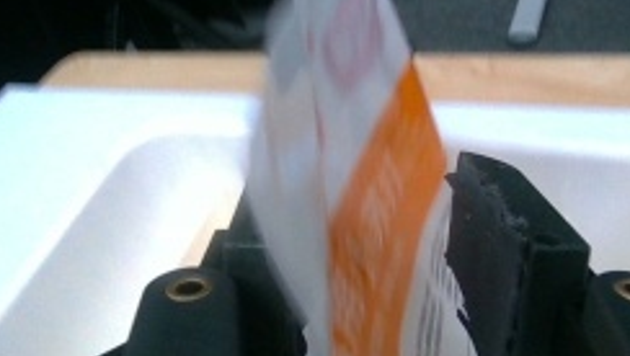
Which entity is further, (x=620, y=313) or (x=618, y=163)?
(x=618, y=163)

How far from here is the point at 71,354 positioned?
23.6cm

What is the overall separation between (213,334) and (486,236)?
0.04 m

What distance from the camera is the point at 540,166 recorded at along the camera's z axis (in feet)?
0.67

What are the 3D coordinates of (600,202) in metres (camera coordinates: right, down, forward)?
(0.105, 0.009, 0.203)

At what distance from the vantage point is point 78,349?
0.24m

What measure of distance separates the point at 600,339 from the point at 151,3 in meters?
1.51

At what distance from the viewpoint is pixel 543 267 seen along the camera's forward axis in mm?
72

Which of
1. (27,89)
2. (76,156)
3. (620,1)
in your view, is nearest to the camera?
(76,156)

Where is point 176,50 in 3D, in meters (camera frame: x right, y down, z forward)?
(-0.379, -0.352, 1.548)

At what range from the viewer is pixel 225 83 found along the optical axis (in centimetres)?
48.1

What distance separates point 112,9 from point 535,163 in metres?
1.35

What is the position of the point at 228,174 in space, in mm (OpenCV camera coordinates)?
(-42, -2, 272)

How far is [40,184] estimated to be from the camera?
42.4cm

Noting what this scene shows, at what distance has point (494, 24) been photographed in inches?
57.34

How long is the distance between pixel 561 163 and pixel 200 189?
16.7 centimetres

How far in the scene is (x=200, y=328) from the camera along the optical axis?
6.4 centimetres

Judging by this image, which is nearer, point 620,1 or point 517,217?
point 517,217

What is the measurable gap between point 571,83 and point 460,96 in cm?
7.4

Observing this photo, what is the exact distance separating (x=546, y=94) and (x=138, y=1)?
4.029ft

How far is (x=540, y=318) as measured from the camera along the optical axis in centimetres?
7.5

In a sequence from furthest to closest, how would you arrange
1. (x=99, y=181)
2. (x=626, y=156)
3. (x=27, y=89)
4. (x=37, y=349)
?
(x=27, y=89), (x=99, y=181), (x=37, y=349), (x=626, y=156)

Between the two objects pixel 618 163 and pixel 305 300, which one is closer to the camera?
pixel 305 300
